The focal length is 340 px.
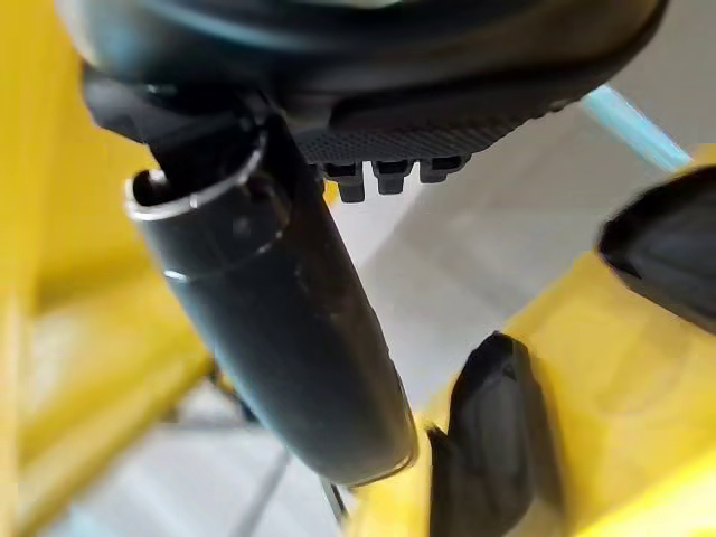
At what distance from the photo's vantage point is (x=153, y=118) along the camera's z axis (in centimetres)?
5.4

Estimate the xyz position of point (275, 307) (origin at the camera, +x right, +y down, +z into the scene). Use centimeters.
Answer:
(-1.5, 0.6, 6.5)

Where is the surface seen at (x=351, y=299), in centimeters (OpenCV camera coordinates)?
(-0.1, 0.5, 7.3)

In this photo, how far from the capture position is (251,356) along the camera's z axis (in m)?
0.069

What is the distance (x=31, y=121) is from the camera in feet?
0.477

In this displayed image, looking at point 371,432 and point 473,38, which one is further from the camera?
point 371,432

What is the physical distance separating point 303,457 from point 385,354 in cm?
3.3

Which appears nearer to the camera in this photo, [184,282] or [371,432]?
[184,282]

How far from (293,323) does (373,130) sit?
0.135ft

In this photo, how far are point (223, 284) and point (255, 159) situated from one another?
2.3 centimetres

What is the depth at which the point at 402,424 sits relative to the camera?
0.092m

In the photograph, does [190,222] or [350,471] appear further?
[350,471]

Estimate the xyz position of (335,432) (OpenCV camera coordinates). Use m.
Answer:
(-0.005, 0.038, 0.081)

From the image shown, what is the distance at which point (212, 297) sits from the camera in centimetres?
6.2

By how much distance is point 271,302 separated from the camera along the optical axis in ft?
0.210

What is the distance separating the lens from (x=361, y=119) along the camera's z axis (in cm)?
6.1

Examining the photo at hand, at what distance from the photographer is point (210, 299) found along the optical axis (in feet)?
0.205

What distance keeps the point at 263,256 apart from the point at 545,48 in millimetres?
55

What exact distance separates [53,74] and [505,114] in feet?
0.596

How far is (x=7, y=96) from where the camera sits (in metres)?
0.137
